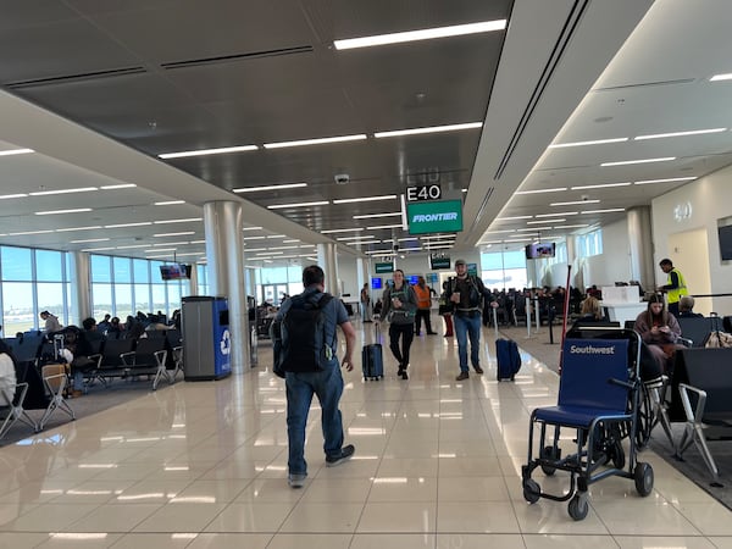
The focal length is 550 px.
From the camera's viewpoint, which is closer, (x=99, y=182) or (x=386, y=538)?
(x=386, y=538)

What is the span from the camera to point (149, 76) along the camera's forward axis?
16.4 feet

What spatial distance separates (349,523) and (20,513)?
7.53ft

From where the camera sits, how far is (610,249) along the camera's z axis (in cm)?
2356

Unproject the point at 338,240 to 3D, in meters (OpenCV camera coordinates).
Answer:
(-1.10, -1.35, 21.97)

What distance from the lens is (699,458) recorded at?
3.99 meters

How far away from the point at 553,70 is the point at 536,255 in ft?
63.9

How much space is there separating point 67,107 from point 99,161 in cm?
190

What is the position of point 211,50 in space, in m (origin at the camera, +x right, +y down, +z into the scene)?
(-1.29, -1.86, 4.56)

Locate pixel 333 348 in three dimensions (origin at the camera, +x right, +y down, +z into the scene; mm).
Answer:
(-235, 537, 3982)

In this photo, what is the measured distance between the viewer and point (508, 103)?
6.13 m

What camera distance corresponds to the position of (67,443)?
18.2ft

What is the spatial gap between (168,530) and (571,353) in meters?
2.75

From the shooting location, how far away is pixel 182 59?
4691mm

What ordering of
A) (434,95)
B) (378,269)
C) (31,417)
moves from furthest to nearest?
(378,269) → (31,417) → (434,95)

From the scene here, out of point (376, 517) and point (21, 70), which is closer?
point (376, 517)

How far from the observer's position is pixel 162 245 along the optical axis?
856 inches

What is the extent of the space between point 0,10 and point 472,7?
10.9 feet

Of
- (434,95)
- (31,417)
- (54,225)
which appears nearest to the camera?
(434,95)

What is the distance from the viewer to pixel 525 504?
10.8ft

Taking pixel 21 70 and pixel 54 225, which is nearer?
pixel 21 70

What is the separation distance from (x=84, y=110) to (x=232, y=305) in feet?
17.8

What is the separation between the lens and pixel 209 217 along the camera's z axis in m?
10.7
